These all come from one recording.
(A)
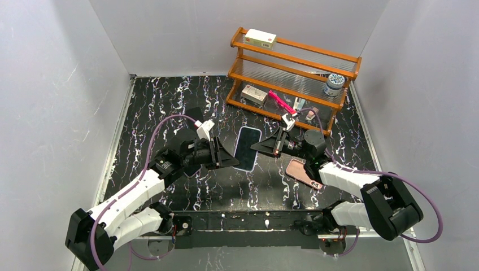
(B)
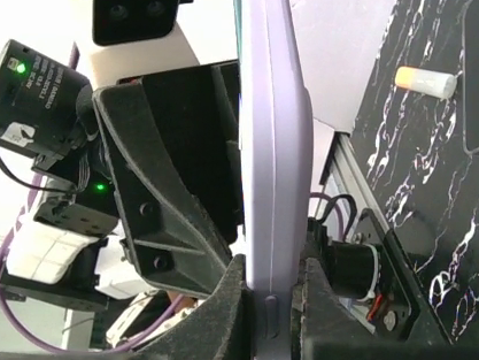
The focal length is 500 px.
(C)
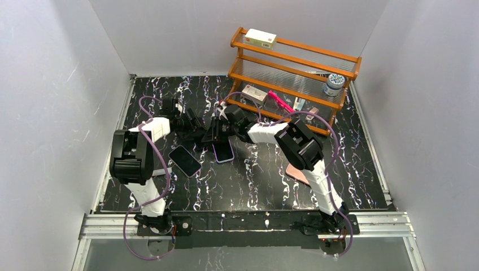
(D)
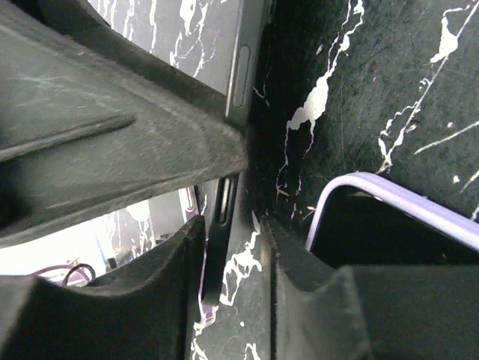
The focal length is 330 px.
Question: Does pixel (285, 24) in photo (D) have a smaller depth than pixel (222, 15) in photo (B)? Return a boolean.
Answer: true

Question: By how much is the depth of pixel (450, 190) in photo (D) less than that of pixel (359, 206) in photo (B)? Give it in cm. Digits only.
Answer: 55.7

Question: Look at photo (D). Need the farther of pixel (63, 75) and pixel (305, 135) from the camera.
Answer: pixel (305, 135)

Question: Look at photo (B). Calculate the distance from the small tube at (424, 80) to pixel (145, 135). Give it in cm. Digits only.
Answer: 35.7

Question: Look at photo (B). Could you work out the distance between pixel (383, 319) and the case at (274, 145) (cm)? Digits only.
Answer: 46.3

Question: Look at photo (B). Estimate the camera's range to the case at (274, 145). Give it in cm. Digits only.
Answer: 9.2

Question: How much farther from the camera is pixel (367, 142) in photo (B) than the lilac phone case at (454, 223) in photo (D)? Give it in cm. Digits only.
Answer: 58.4

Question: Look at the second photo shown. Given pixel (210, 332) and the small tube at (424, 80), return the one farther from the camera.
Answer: small tube at (424, 80)

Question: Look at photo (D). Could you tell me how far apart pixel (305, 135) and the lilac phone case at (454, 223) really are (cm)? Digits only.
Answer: 6.8

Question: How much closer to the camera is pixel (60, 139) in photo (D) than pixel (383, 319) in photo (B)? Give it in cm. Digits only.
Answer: 41.3

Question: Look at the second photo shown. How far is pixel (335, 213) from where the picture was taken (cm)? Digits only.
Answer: 73.3

